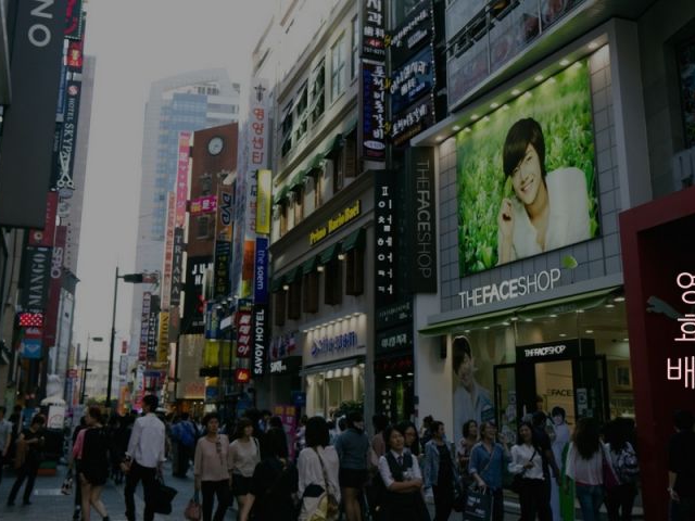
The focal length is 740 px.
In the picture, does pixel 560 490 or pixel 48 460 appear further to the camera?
pixel 48 460

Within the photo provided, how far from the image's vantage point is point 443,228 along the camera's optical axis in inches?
805

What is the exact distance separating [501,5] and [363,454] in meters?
11.4

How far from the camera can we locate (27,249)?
31.0 metres

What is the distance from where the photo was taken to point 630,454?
1034 centimetres

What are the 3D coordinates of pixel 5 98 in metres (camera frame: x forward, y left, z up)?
(14.86, 6.81, 3.24)

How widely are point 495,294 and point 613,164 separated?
4692mm

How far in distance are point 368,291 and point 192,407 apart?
165 ft

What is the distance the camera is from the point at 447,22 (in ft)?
65.2

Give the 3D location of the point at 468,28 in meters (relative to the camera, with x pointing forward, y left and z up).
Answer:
(18.50, -3.03, 5.81)

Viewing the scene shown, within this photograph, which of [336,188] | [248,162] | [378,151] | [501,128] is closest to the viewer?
[501,128]

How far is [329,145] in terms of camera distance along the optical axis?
96.2 feet

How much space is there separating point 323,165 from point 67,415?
22.4 meters

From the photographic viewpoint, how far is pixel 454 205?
20.0 metres

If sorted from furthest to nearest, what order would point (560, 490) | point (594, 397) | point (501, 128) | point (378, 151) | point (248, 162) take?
1. point (248, 162)
2. point (378, 151)
3. point (501, 128)
4. point (594, 397)
5. point (560, 490)

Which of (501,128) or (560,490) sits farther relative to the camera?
(501,128)

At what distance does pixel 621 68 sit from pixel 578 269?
13.2 ft

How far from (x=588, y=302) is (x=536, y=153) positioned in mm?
4184

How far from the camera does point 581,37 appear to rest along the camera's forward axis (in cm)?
1510

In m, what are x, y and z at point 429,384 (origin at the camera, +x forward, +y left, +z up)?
(20.31, -2.25, -3.42)

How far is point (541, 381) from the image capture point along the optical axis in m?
16.2

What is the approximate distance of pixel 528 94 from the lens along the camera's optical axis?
1712cm
